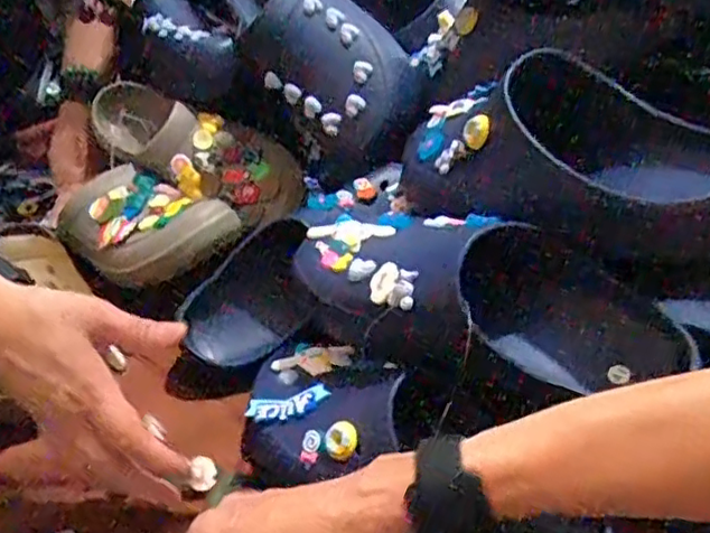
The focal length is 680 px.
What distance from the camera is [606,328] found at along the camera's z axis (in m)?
0.44

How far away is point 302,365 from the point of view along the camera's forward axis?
0.52 metres

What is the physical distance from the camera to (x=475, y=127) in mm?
483

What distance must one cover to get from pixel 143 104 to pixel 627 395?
0.65 metres

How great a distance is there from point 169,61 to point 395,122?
1.018ft

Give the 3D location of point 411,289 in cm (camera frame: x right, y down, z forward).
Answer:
(3.6, 1.5, 43.4)

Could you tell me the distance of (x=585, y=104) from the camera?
47.3 centimetres

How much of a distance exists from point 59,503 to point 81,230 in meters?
0.29

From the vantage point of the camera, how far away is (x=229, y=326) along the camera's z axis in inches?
22.92

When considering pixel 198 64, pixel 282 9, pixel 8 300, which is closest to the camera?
pixel 8 300

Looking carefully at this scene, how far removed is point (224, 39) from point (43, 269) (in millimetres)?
292

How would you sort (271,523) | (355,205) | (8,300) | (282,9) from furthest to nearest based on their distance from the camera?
(282,9)
(355,205)
(8,300)
(271,523)

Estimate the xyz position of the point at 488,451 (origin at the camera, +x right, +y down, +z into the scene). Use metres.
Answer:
(0.062, 0.086, 0.318)

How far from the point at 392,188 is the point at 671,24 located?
0.26 meters

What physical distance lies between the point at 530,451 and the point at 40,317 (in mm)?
292

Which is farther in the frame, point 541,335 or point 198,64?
point 198,64

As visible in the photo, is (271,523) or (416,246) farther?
(416,246)

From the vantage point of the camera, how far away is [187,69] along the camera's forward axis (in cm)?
76.1

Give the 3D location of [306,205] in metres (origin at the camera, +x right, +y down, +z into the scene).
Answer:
(-0.042, -0.053, 0.595)

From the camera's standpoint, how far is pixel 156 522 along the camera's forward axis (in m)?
0.47

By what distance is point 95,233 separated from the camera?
2.179ft

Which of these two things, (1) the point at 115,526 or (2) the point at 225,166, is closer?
(1) the point at 115,526

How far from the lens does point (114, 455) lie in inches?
16.68
